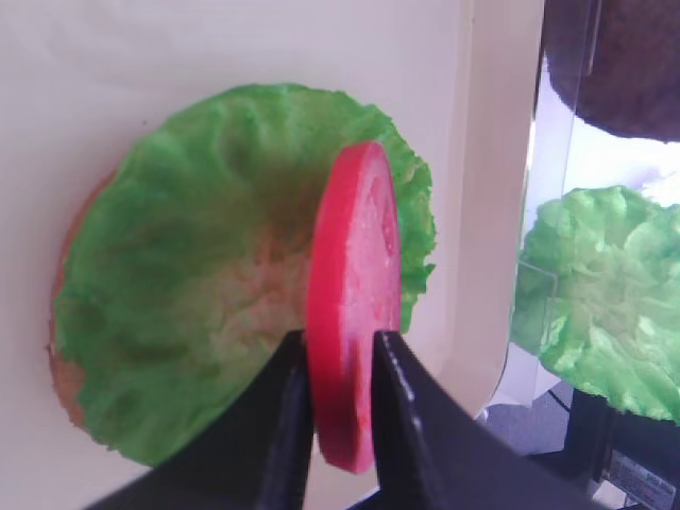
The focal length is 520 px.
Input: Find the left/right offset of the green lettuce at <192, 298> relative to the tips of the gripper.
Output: 40 mm to the left
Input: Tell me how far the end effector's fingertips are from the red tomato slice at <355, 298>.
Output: 24 mm
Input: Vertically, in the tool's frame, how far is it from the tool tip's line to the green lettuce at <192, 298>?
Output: 4 mm up
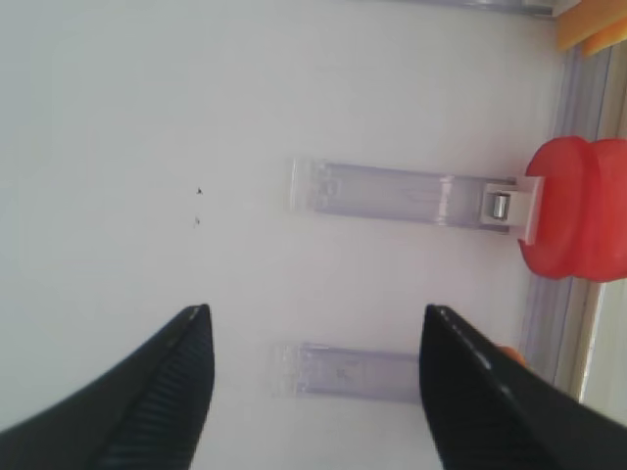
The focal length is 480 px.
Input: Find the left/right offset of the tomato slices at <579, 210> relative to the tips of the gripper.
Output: 131 mm to the right
